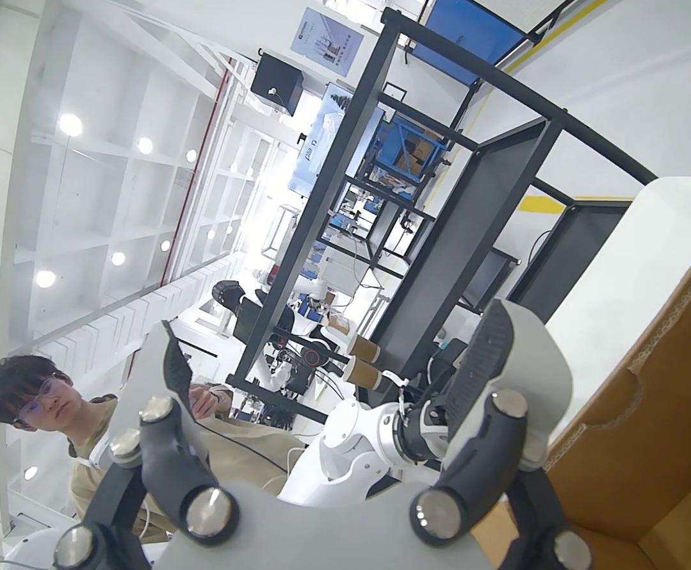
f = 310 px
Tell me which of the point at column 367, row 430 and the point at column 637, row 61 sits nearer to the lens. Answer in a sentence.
The point at column 367, row 430 is in front.

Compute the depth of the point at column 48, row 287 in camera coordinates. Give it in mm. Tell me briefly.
Roughly 3645 millimeters.

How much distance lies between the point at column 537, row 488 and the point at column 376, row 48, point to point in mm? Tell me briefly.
Approximately 597 millimeters.

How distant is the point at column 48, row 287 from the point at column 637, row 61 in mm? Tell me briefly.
approx 5648 millimeters

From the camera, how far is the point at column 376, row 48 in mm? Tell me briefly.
489 millimeters, roughly.

